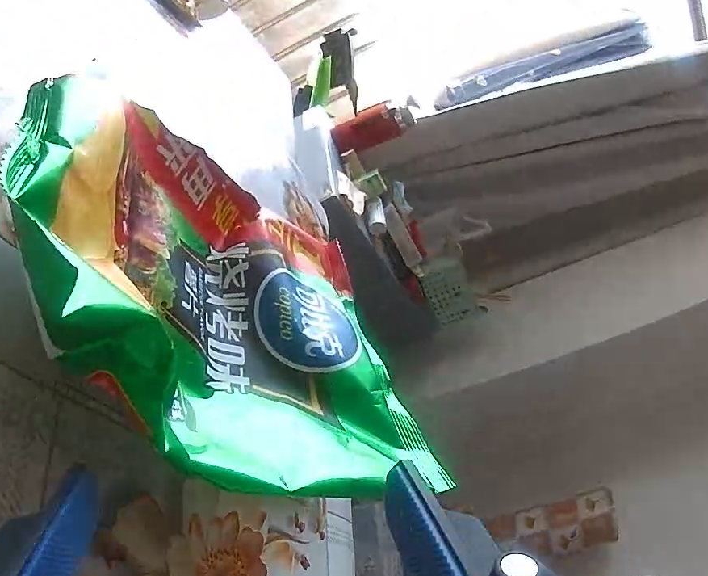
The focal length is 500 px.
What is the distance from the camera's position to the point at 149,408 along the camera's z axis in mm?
130

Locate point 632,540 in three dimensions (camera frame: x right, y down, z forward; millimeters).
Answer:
(984, 771, 1314)

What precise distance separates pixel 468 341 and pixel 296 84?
4.425 ft

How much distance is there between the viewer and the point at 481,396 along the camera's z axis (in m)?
1.349

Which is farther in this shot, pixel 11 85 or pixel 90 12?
pixel 90 12

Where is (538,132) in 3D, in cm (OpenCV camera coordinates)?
(50.2, -41.3, 121.0)

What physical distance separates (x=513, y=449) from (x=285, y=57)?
1.815m

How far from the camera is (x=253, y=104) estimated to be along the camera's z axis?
0.572m

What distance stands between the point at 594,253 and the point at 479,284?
0.410 metres

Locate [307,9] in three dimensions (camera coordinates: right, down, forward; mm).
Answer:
(-132, -1186, 1873)

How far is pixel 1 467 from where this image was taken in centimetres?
12.1

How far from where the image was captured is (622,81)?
1.072 meters

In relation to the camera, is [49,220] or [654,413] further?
[654,413]

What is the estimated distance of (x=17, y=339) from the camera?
0.480ft

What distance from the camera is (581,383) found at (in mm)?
1332

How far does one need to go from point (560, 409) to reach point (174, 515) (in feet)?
4.834

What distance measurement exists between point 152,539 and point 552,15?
2.101 m

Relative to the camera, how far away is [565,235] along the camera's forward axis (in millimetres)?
1413

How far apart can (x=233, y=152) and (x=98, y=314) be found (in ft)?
1.073

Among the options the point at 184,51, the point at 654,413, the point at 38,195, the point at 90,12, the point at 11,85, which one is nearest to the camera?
the point at 38,195

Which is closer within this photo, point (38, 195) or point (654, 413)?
point (38, 195)

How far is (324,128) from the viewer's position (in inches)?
43.13

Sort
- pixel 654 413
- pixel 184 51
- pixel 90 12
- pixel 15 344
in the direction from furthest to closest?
pixel 654 413, pixel 184 51, pixel 90 12, pixel 15 344
